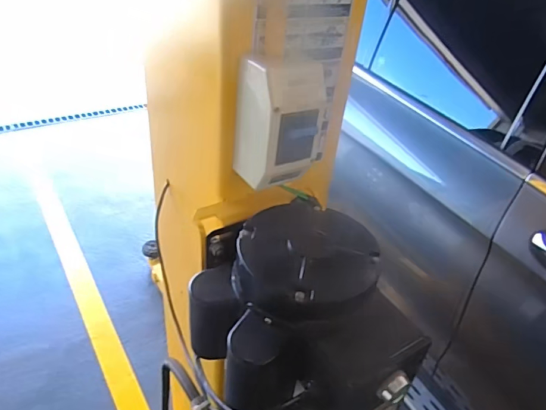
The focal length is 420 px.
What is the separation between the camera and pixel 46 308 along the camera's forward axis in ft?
6.342

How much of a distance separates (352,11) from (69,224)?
227.6cm

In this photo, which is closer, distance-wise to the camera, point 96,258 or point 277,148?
point 277,148

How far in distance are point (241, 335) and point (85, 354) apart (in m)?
1.570

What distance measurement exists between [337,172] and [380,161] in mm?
193

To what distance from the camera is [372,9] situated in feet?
4.424

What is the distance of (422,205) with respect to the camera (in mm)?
1326

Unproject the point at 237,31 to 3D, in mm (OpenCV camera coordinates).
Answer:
(-36, -177, 424)

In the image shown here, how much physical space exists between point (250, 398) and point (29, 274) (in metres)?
2.033

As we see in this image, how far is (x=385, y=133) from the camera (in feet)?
4.786

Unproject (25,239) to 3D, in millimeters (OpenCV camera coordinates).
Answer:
(-1320, 183, 2222)

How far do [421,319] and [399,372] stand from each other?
110.9 cm

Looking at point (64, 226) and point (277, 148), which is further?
point (64, 226)

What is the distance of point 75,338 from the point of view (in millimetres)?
1789

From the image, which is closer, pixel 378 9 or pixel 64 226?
pixel 378 9

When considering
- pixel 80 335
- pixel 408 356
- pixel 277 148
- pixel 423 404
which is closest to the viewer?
pixel 408 356

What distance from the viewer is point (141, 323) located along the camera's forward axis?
1776mm

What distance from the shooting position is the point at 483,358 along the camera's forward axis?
116.6 centimetres

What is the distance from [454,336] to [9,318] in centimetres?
185.1

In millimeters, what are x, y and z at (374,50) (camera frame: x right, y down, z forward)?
(338, -513, 1380)

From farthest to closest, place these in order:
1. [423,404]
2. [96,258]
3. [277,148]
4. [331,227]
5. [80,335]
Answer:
[96,258] > [80,335] > [423,404] > [331,227] > [277,148]

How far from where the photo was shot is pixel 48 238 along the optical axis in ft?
7.374

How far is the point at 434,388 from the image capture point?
134.2 cm
